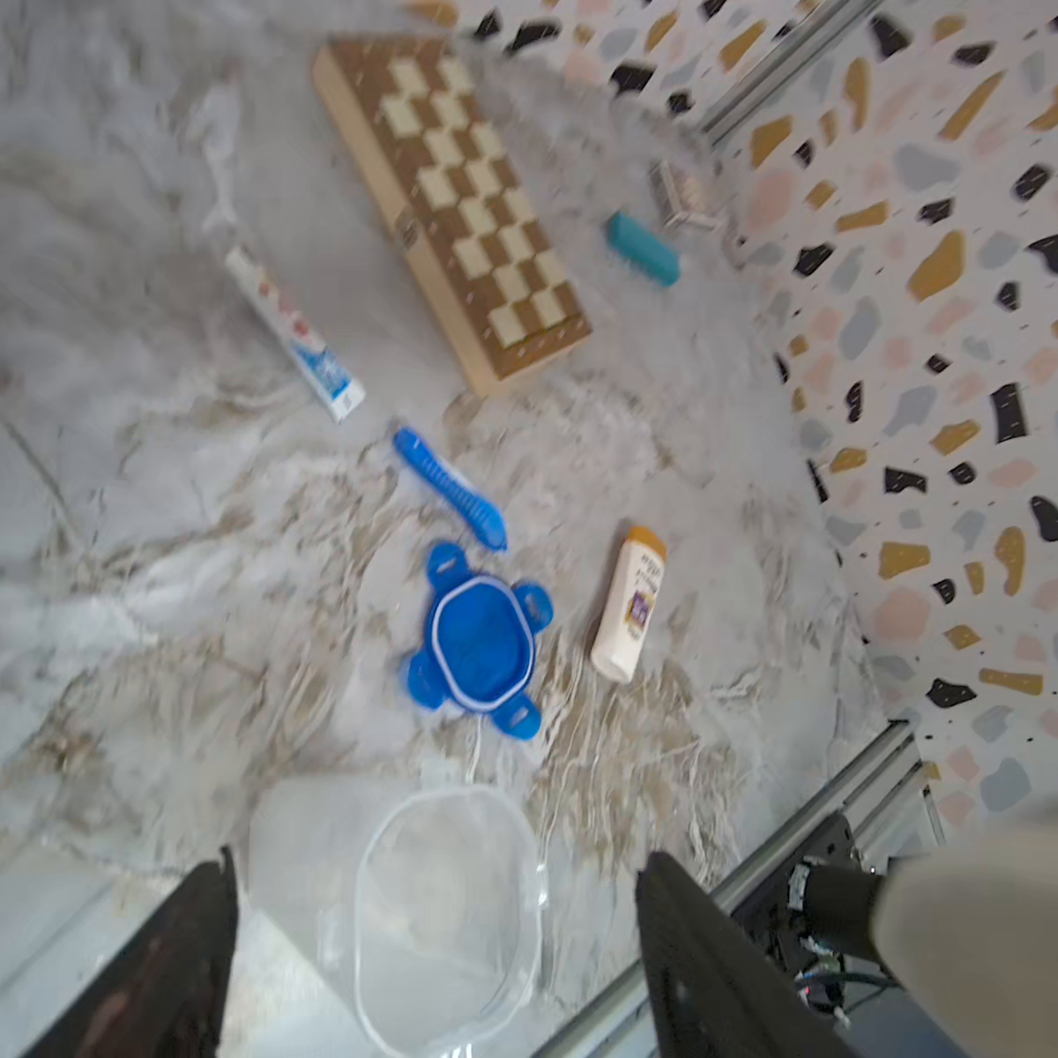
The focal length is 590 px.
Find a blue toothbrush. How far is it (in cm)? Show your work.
Pixel: (472, 504)
Edges: (399, 429), (507, 544)
Size in pixels = √((507 - 399)² + (544 - 429)²) = 158 px
Real size ≈ 10.6 cm
Depth = focal length · real size / size in pixels = 590 · 10.6 / 158 = 39.6 cm
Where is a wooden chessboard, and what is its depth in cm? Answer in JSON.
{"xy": [395, 90], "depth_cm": 42.7}
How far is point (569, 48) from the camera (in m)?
0.583
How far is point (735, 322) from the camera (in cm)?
69.8
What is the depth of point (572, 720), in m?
0.432
